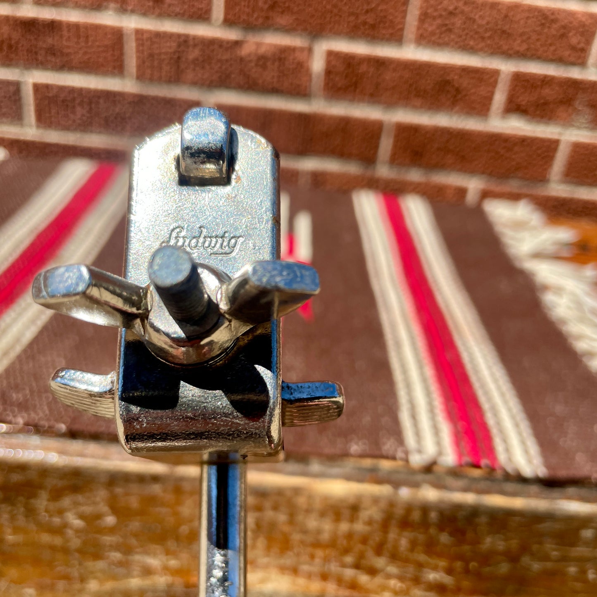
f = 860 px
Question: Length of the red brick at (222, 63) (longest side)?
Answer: 195 mm

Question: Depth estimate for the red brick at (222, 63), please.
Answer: 963 mm

